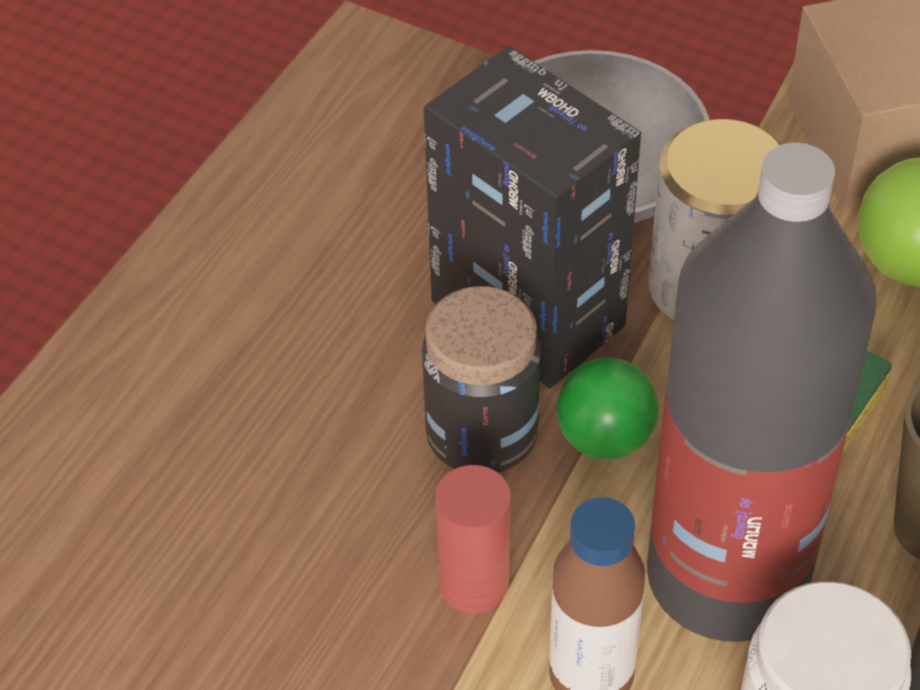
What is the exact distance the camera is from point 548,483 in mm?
1087

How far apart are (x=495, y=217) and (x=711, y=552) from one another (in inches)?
8.81

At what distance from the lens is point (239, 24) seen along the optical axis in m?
2.709

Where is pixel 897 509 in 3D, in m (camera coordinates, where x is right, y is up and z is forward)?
(0.234, -0.088, 1.039)

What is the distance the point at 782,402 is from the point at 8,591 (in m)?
0.445

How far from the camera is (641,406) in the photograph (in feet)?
3.466

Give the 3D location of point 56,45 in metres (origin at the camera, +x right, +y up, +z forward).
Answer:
(-0.559, 0.415, 2.688)

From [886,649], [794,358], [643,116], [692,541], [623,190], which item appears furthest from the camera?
[643,116]

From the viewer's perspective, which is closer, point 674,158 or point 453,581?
point 453,581

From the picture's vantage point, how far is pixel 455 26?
8.858ft

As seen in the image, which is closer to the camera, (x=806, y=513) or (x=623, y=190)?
(x=806, y=513)

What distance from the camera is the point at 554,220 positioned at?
101.4 centimetres

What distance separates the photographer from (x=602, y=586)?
35.87 inches

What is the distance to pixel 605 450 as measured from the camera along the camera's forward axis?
1.062 m

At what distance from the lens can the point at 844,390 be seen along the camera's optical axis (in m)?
0.870

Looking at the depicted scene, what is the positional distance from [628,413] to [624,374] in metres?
0.023

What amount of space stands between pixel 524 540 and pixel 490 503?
0.091 meters
